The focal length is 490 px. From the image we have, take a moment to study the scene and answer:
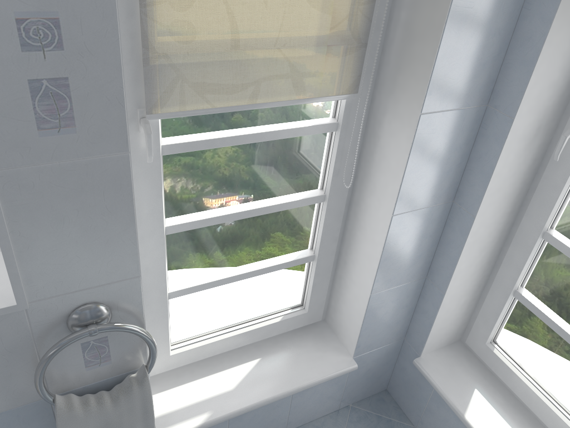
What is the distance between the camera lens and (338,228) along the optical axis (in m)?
1.72

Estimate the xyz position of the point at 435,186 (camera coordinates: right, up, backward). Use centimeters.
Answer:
(47, 8, -153)

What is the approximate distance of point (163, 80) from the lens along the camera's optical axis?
112 centimetres

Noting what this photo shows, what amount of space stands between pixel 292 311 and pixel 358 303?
0.27 meters

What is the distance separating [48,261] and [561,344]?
1534 millimetres

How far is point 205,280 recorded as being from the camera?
5.18ft

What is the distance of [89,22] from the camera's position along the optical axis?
827 millimetres

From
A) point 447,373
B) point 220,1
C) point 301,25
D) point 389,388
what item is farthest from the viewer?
point 389,388

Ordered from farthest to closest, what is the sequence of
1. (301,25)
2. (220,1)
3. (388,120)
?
(388,120) → (301,25) → (220,1)

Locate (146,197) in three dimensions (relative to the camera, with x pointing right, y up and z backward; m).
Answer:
(-0.36, 0.04, -1.29)

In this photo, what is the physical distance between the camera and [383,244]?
1572 mm

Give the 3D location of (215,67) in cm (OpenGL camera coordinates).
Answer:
(-16, 34, -116)

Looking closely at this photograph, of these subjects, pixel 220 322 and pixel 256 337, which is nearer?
pixel 220 322

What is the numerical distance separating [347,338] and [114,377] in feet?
2.94

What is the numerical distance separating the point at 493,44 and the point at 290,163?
631 millimetres

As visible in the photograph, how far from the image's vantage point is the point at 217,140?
4.28 ft

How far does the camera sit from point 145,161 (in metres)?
1.23

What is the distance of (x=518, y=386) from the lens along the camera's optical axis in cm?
177

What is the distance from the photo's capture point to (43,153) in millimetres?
911

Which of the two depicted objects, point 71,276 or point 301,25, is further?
point 301,25

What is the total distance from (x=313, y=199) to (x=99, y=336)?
75cm

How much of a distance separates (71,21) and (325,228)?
1063mm

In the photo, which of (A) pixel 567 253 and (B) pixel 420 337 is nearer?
(A) pixel 567 253
